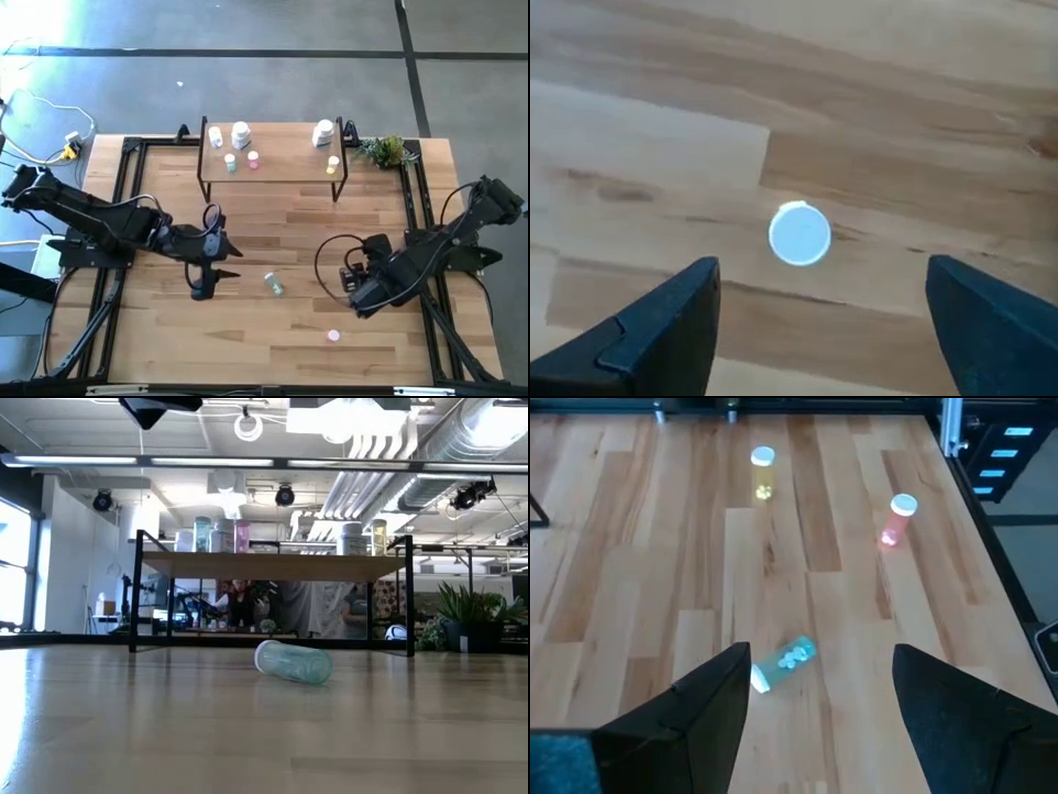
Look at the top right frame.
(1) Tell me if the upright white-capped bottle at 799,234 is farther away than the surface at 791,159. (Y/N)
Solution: N
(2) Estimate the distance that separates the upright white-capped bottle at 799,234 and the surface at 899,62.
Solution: about 128mm
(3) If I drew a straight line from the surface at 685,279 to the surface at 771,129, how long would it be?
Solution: about 180mm
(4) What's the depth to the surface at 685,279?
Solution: about 90mm
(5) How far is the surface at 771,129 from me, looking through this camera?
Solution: about 261mm
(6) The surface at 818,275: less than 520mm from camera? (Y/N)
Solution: Y
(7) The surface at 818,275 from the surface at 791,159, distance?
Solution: about 68mm
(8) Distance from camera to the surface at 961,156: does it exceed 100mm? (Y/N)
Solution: Y
